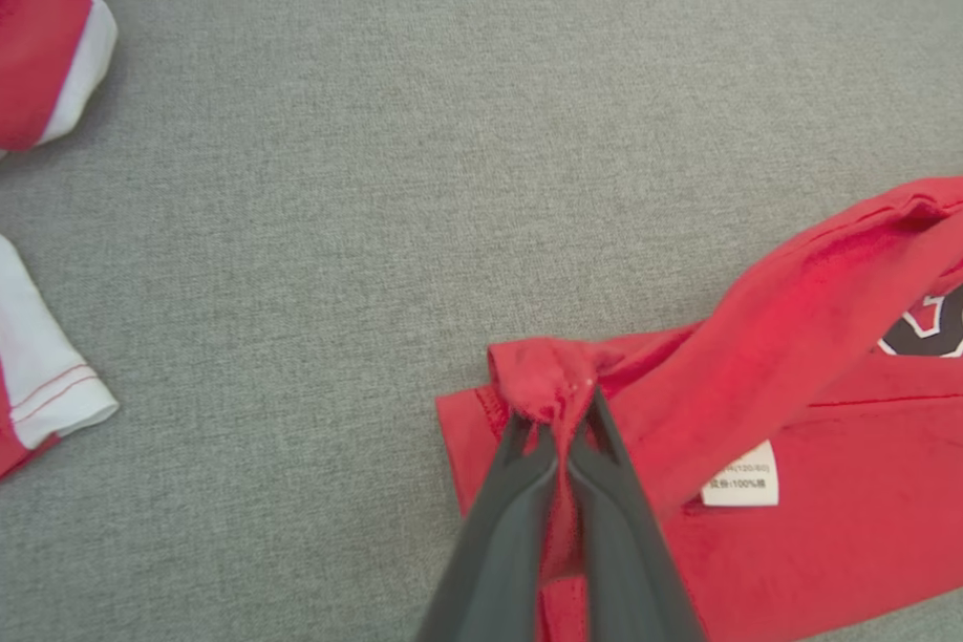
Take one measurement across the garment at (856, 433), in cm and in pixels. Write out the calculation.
Physical size ≈ 13.7 cm
Edges: (783, 246), (921, 598)
Size in pixels = √((921 - 783)² + (598 - 246)²) = 378 px
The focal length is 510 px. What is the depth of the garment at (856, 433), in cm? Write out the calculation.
Distance from the camera = focal length × physical size / size in pixels = 510 × 13.7 / 378 = 18.5 cm
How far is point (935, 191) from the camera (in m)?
0.189
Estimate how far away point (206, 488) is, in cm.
15.3
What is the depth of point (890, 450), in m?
0.193
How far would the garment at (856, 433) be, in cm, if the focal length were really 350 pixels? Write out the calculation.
Distance from the camera = focal length × physical size / size in pixels = 350 × 13.7 / 378 = 12.7 cm
